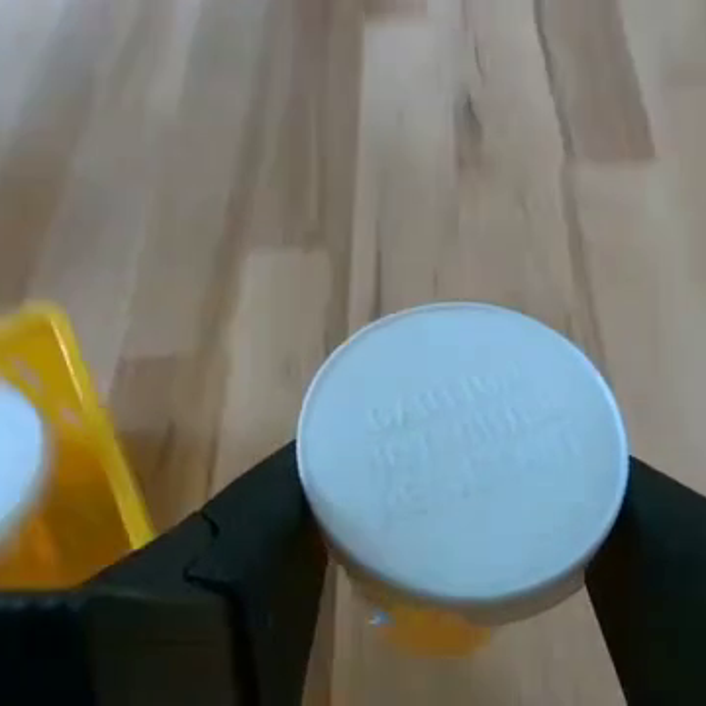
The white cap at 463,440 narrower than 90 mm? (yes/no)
yes
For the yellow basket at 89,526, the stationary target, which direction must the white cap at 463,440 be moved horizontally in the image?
left
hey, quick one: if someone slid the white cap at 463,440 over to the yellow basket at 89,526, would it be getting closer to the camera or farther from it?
farther
